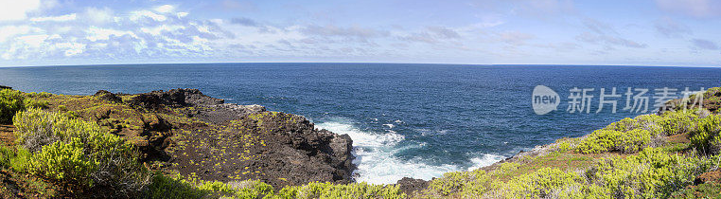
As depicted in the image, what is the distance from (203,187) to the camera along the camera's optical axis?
13.8 meters

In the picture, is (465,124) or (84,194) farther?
(465,124)

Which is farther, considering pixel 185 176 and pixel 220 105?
pixel 220 105

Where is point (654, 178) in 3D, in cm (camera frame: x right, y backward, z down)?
(1074, -1118, 289)

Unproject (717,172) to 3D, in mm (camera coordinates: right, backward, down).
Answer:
(12240, -10464, 2517)

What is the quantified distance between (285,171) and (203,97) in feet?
91.4

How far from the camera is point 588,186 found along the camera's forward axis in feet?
40.3

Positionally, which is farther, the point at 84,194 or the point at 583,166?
the point at 583,166

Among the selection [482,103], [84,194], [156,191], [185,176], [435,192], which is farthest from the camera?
[482,103]

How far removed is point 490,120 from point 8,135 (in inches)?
1939

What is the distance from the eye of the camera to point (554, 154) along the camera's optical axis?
20.9 meters

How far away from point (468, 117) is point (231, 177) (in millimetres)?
39899

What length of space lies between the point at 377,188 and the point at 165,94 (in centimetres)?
3288

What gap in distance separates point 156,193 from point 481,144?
32.8m

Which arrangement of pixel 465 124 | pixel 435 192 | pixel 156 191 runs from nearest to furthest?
pixel 156 191 → pixel 435 192 → pixel 465 124

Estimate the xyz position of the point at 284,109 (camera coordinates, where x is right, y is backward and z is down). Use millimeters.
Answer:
(-13921, -56568, 1840)

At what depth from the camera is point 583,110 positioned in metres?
56.5

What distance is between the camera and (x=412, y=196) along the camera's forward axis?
53.0 feet

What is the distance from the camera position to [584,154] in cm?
1968

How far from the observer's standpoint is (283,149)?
80.3 ft

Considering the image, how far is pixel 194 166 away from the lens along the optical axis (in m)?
19.9

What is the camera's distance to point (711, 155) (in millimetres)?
12229

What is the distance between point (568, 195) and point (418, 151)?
22198 millimetres
